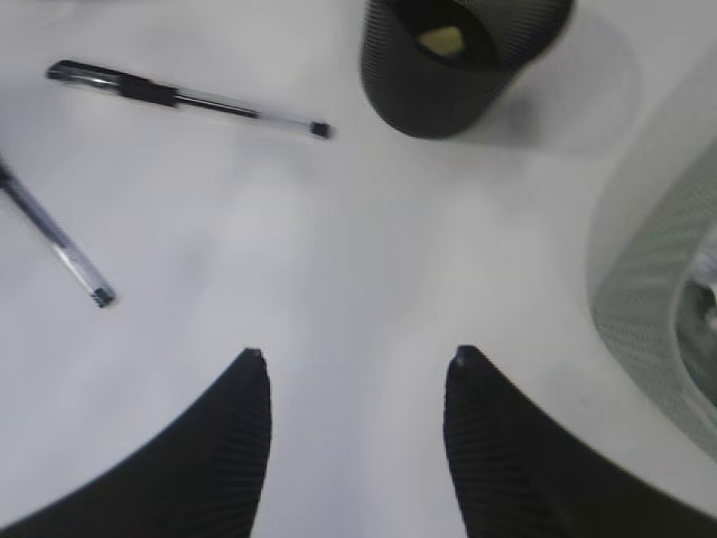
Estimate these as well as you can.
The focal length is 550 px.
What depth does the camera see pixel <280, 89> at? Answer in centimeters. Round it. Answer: Close to 31cm.
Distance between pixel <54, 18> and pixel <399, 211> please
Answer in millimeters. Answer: Looks like 216mm.
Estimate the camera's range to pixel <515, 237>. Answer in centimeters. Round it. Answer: The camera is 31cm from pixel <515, 237>.
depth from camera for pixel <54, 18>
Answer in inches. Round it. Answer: I'd estimate 12in.
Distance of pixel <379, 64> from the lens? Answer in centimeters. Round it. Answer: It's roughly 26cm from the lens.
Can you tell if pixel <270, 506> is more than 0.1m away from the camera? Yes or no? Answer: yes
